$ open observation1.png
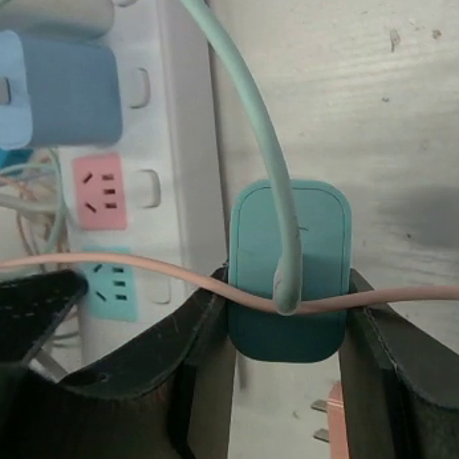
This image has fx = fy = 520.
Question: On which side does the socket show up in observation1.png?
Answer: Left.

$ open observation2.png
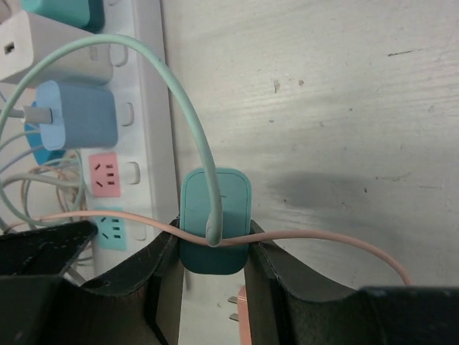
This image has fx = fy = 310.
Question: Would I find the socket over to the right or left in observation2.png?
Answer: Left.

